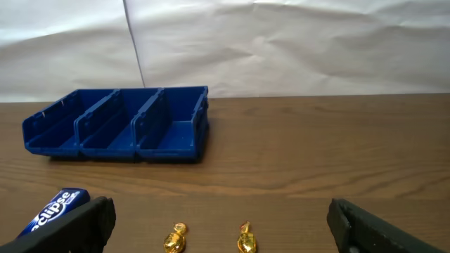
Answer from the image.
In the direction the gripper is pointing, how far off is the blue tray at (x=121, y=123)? 13.9 inches.
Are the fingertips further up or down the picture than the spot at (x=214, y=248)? Up.
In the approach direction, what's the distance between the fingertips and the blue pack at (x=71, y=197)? 5.7 inches.
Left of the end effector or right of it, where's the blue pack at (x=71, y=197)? Left.
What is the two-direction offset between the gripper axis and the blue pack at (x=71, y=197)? Left: 8.0 inches, down: 5.8 inches.
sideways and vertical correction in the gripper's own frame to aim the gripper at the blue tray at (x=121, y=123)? Left: 8.7 inches, down: 5.7 inches.
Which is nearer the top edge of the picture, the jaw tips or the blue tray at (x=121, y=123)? The blue tray at (x=121, y=123).
